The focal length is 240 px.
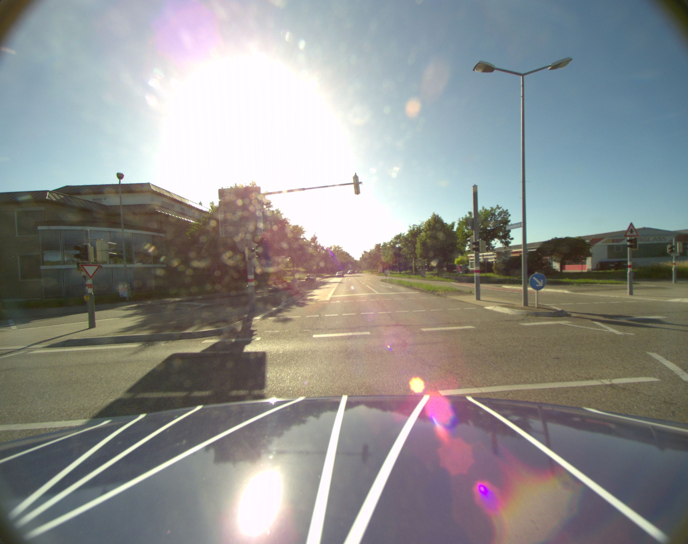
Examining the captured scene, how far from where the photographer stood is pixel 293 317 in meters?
9.79

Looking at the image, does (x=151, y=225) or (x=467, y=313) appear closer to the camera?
(x=467, y=313)

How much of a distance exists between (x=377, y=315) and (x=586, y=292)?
14.0 m

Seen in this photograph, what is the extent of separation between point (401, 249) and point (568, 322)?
159ft

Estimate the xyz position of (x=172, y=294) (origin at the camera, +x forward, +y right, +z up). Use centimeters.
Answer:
(1951, -1399, -157)

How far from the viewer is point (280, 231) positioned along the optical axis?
2795 cm

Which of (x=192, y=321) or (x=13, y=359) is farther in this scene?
(x=192, y=321)

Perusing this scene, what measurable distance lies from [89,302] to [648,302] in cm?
3126

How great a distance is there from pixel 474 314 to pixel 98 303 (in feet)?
75.5

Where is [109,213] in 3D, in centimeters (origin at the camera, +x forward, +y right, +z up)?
(2491, -2429, 625)

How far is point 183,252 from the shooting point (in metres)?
29.4

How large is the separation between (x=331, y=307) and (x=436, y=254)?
26723mm

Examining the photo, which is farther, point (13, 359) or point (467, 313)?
point (467, 313)

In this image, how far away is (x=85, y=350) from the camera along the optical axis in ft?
20.1

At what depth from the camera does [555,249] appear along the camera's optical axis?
28.2 metres

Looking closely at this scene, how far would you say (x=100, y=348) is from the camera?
20.2 ft

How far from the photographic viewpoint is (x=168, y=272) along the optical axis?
2678 cm

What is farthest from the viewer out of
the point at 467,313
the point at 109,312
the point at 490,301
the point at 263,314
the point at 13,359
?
the point at 109,312

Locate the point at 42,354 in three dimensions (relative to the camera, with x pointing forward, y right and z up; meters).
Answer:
(5.97, -7.49, -1.97)

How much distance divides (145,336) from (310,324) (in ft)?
15.4

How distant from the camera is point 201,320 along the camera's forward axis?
972cm

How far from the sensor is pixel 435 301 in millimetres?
12935

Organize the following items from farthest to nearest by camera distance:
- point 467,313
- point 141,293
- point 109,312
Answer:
1. point 141,293
2. point 109,312
3. point 467,313
